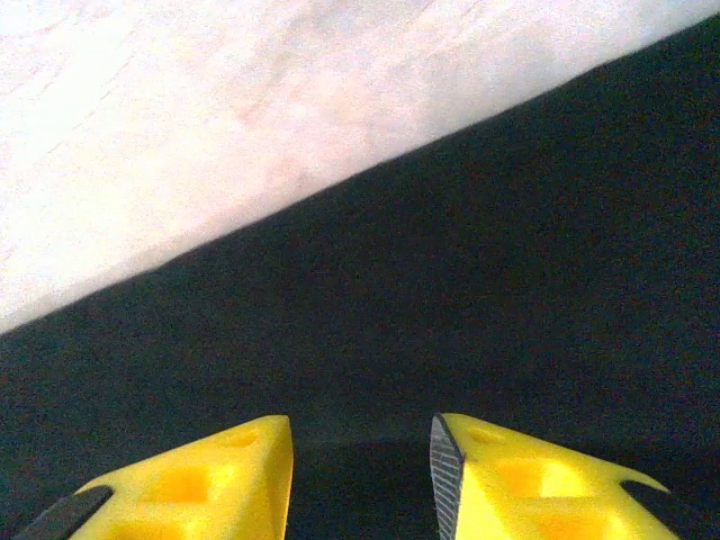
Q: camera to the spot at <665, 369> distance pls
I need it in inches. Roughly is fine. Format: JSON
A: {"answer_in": 4}
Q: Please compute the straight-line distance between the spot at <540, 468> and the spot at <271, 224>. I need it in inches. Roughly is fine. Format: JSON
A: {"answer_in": 4}
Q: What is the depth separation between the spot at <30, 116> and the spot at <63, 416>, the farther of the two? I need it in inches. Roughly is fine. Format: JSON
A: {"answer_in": 2}
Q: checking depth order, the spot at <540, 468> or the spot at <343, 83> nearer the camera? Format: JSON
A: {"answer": "spot at <540, 468>"}
